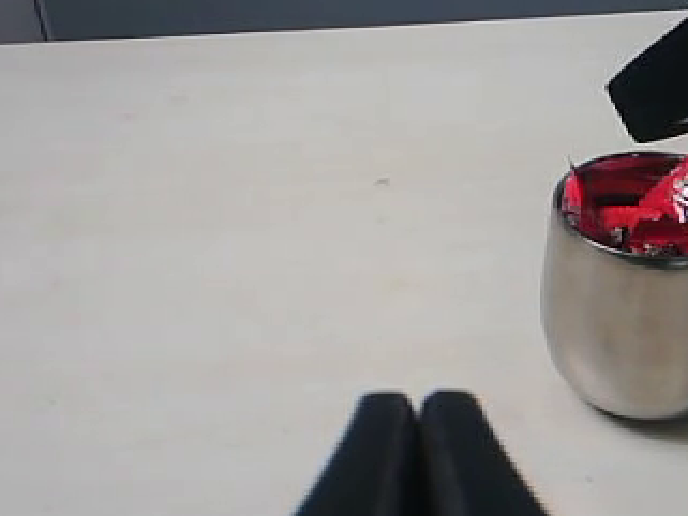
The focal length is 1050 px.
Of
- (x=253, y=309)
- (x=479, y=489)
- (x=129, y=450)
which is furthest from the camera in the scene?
(x=253, y=309)

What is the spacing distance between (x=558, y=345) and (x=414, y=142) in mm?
225

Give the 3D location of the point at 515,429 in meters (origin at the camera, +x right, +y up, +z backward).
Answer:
(0.063, -0.063, -0.391)

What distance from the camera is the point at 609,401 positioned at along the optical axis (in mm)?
375

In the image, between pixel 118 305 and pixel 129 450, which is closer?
pixel 129 450

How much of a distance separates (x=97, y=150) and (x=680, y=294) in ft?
1.205

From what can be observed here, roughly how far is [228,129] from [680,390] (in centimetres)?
33.1

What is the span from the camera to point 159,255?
1.668ft

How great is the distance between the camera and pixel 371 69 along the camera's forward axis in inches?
26.08

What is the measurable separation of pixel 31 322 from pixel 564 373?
0.235m

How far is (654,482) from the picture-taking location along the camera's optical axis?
36.4cm

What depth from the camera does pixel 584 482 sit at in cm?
36.7

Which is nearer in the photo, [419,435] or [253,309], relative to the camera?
[419,435]

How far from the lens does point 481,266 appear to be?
480mm

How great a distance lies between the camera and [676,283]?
0.339 m

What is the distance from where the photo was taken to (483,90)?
2.053 feet

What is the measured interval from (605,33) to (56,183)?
14.18 inches

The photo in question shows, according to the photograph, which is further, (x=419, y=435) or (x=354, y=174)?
(x=354, y=174)

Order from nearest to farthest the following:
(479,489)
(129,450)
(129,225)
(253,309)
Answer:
1. (479,489)
2. (129,450)
3. (253,309)
4. (129,225)

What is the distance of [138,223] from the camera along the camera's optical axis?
0.536m

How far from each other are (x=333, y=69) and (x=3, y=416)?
327 mm

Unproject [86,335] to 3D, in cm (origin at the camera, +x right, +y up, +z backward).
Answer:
(-11.0, -3.3, -46.3)

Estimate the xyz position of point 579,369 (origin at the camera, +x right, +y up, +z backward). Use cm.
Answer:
(8.4, -4.0, -37.6)
